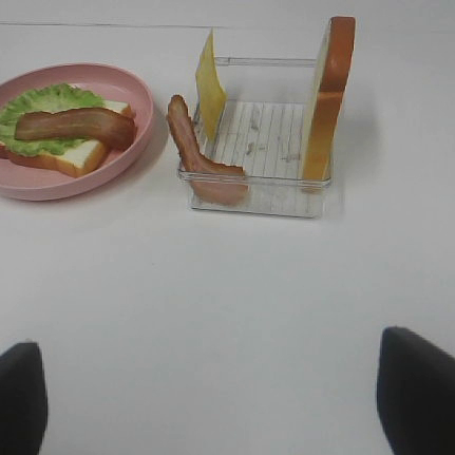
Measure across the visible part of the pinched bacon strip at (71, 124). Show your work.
True span ≈ 12.1 cm
Edge pixels: (18, 119), (135, 131)
Span in the image = sqrt((135 - 18)^2 + (131 - 119)^2) = 118 px
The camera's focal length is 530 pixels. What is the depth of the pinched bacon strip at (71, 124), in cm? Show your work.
Distance from the camera = focal length * true span / span in the image = 530 * 12.1 / 118 = 54.3 cm
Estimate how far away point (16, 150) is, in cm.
52.7
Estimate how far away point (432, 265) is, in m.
0.43
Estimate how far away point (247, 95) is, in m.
0.59
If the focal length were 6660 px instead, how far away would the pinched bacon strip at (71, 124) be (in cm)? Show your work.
Distance from the camera = focal length * true span / span in the image = 6660 * 12.1 / 118 = 682.9 cm
